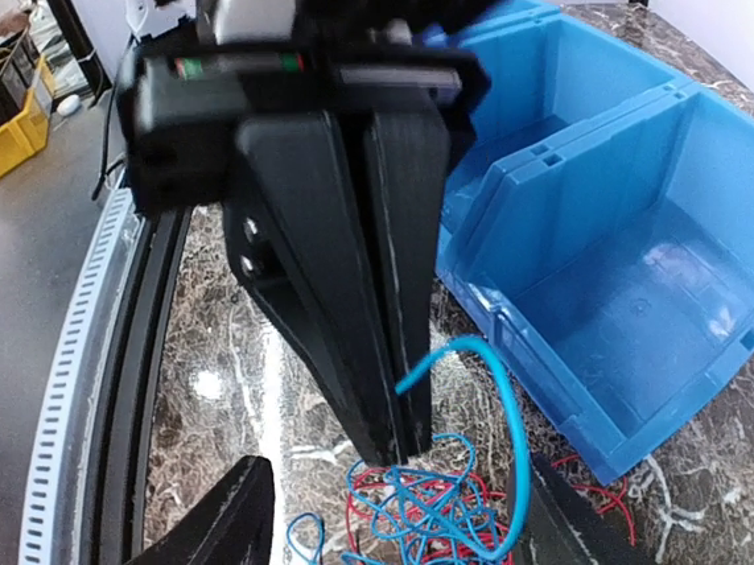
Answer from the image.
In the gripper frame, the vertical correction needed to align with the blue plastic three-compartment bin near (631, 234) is 4.3cm down.
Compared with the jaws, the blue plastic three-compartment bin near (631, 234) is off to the right.
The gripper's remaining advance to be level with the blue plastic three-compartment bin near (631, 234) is 23.9cm.
